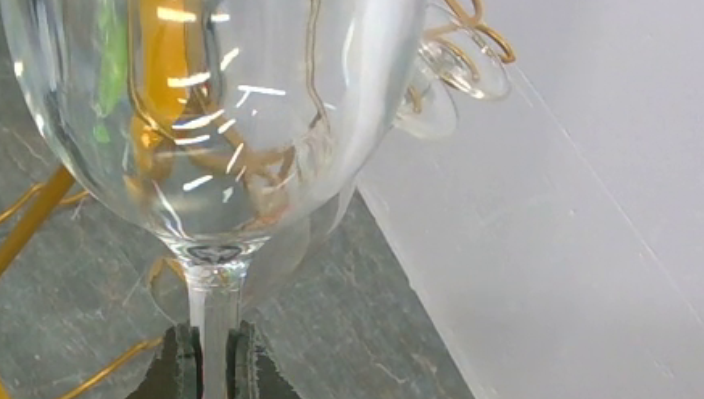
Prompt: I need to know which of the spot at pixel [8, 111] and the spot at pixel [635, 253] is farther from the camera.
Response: The spot at pixel [635, 253].

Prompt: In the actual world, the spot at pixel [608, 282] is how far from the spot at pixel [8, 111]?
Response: 60 cm.

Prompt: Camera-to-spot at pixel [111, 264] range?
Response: 57 cm.

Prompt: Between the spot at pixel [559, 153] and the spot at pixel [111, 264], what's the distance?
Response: 47 cm.

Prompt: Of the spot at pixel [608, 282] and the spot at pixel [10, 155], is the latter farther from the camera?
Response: No.

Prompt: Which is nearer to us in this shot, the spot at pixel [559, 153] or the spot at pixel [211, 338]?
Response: The spot at pixel [211, 338].

